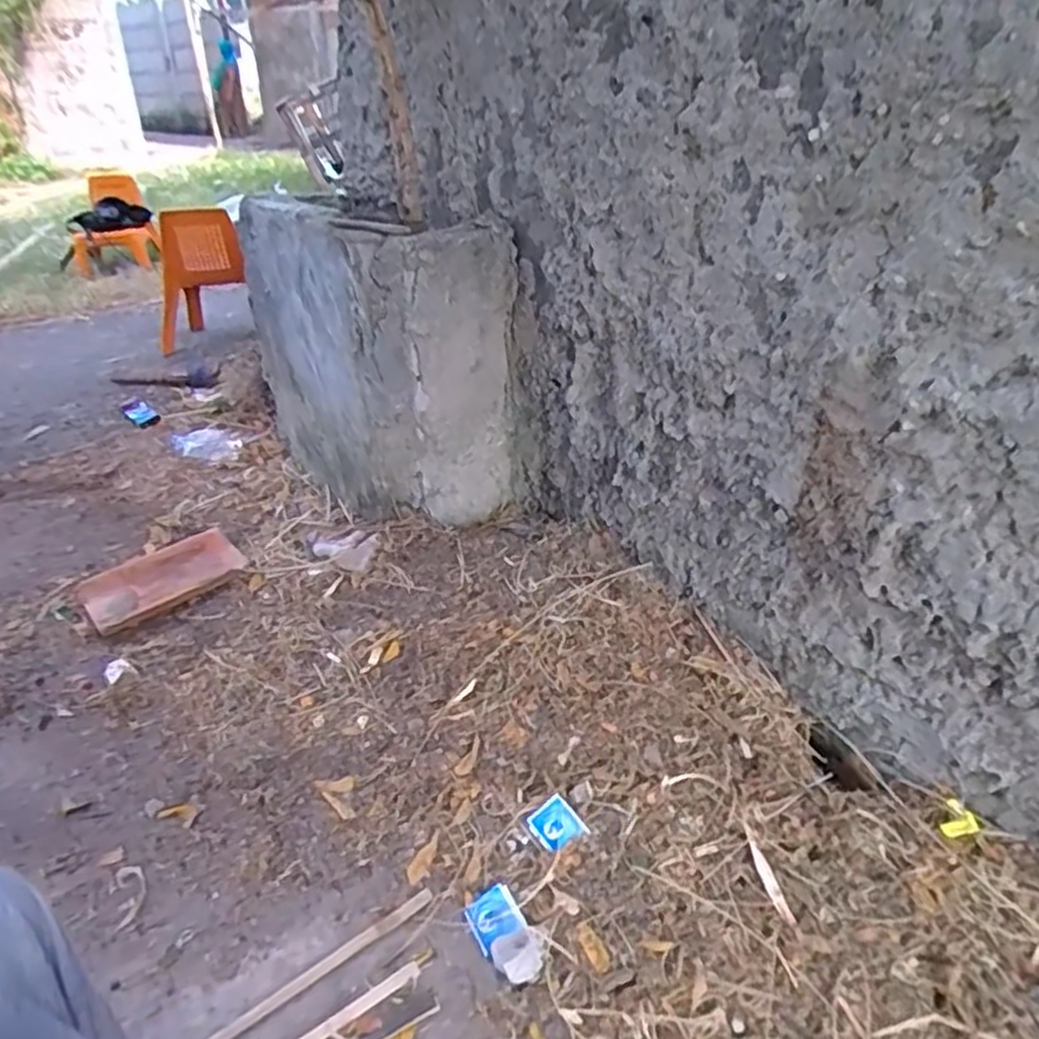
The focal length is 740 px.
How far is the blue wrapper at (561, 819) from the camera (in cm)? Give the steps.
Endpoints: (553, 795), (587, 835)
Actual span ~ 6.9 cm
Apparent span = sqrt((587 - 553)**2 + (835 - 795)**2) = 52 px
Depth = focal length * actual span / apparent span = 740 * 6.9 / 52 = 98.2 cm
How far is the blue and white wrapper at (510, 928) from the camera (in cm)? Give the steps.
Endpoints: (477, 897), (537, 978)
Actual span ~ 12.0 cm
Apparent span = sqrt((537 - 477)**2 + (978 - 897)**2) = 101 px
Depth = focal length * actual span / apparent span = 740 * 12.0 / 101 = 87.9 cm
